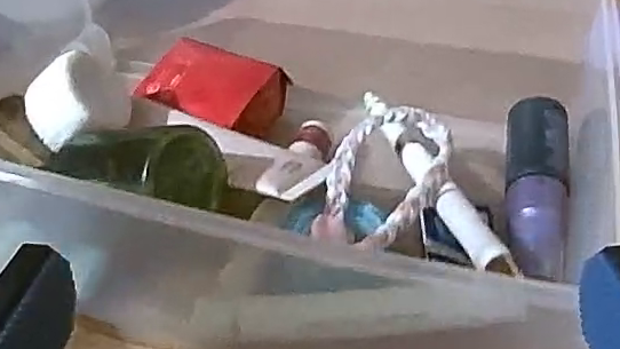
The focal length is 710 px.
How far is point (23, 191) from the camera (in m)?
0.192
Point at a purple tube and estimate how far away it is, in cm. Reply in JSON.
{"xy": [535, 123], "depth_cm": 27.4}
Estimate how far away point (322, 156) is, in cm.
28.6
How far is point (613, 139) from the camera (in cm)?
19.8
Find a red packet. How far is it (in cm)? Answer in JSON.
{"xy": [223, 87], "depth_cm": 30.0}
